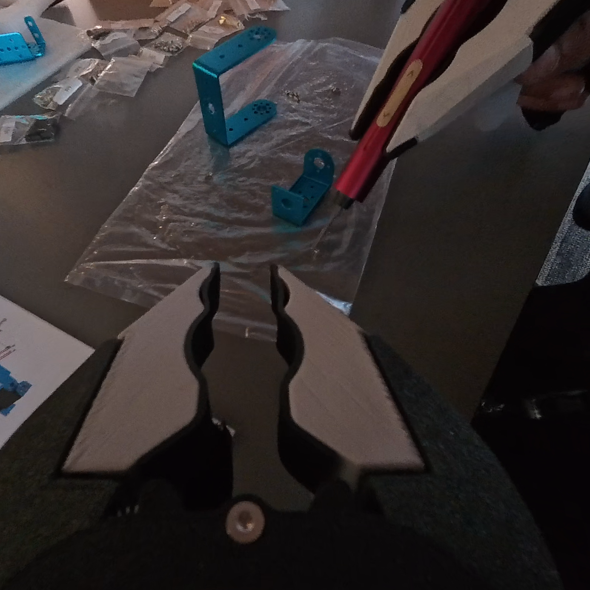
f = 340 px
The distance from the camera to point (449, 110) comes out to 0.170 m.
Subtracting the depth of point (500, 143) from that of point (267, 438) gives -0.113 m.
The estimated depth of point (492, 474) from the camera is 0.067 m.
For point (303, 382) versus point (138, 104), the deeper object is point (138, 104).
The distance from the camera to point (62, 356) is 0.176 m.
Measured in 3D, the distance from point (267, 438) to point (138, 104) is 0.302 m.
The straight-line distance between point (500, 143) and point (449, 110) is 0.137 m.
